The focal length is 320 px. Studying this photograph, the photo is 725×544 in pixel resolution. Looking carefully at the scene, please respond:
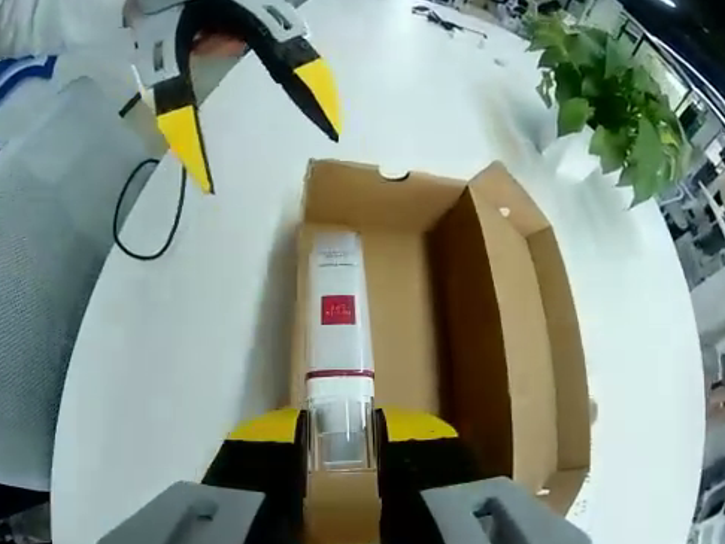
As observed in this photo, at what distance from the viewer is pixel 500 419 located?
199mm

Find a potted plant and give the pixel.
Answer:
(615, 106)

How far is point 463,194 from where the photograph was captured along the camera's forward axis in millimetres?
289

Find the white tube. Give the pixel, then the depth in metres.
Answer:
(339, 330), 0.134 metres

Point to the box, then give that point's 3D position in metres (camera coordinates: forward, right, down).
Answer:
(518,322), at (0.249, 0.137, 0.044)

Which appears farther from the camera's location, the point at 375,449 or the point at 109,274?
the point at 109,274

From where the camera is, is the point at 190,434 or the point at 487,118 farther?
the point at 487,118

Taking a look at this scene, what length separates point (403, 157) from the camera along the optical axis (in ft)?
1.37

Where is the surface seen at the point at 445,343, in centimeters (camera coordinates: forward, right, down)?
(29.6, 8.2, 7.0)

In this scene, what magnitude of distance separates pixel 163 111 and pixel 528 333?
32.5 centimetres

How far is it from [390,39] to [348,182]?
0.65 metres

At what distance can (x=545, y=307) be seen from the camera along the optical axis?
32.8 centimetres

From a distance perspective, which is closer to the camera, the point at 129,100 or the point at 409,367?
the point at 409,367

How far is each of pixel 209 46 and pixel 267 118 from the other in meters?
0.26

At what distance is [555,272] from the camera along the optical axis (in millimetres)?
328

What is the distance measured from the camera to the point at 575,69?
13.38 inches

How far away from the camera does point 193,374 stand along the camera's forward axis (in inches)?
9.35

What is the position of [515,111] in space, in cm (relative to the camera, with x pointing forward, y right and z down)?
(59.2, 35.7, -36.6)

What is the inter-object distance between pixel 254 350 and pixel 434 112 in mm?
481

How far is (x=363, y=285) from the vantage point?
0.15 m
